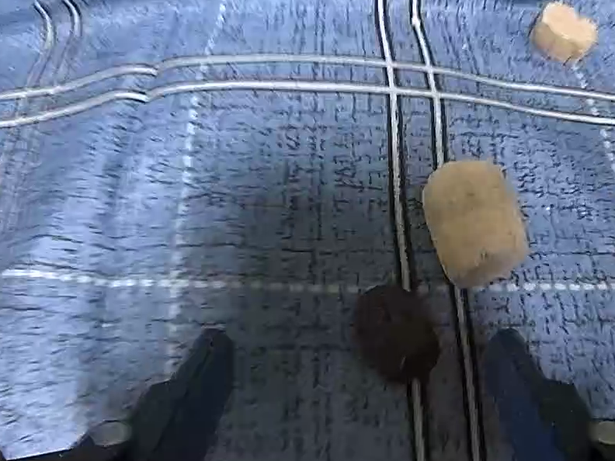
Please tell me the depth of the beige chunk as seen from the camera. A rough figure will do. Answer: 5 inches
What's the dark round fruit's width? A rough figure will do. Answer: 1 inch
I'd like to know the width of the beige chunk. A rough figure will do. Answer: 1 inch
